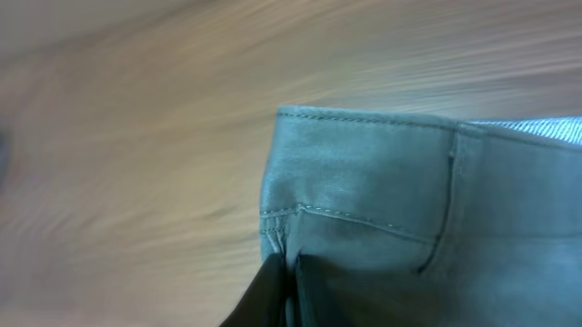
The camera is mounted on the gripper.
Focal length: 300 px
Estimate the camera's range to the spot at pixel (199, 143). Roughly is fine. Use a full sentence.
From the look of it, the spot at pixel (199, 143) is 32 cm from the camera.
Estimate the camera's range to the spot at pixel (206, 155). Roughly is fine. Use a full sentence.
From the look of it, the spot at pixel (206, 155) is 32 cm from the camera.
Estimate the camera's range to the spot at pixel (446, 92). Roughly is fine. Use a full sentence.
From the look of it, the spot at pixel (446, 92) is 24 cm from the camera.
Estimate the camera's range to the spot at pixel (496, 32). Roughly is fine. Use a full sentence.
From the look of it, the spot at pixel (496, 32) is 24 cm from the camera.
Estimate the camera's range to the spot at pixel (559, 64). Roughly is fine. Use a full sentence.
From the look of it, the spot at pixel (559, 64) is 22 cm from the camera.
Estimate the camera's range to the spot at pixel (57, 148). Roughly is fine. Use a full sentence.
From the look of it, the spot at pixel (57, 148) is 41 cm from the camera.
